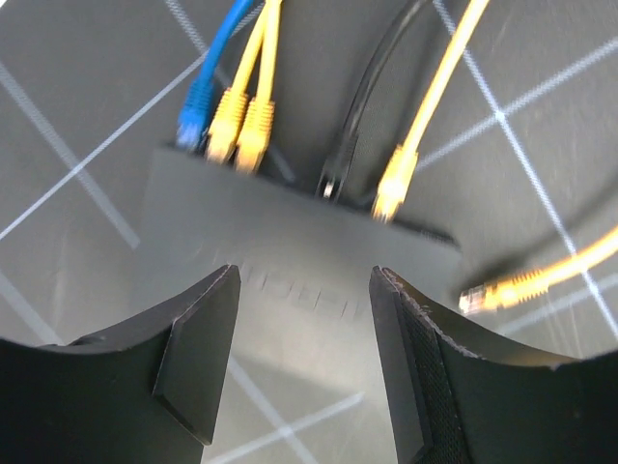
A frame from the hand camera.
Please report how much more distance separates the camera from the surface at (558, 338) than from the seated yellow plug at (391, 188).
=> about 3.1 centimeters
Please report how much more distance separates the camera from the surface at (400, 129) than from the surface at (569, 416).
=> about 14.8 centimeters
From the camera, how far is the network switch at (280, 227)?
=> about 18.8 centimeters
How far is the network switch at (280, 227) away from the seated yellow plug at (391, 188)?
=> about 5.7 centimeters
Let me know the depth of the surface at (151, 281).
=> about 20.6 centimeters
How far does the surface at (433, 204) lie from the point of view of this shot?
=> about 19.9 centimeters
